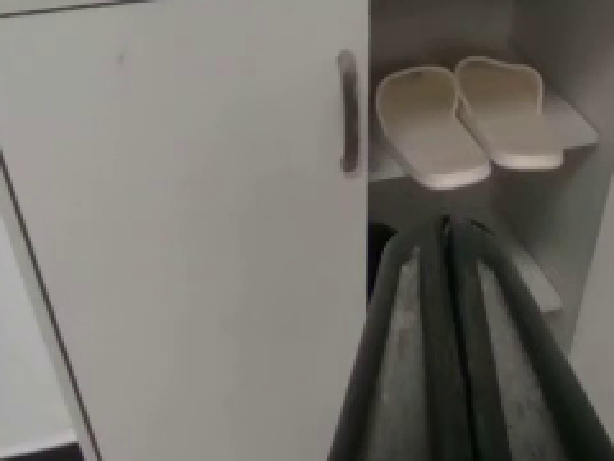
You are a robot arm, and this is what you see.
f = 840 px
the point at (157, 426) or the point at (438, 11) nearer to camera The point at (157, 426), I think.
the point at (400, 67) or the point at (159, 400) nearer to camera The point at (159, 400), I think.
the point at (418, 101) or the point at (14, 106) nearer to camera The point at (14, 106), I think.
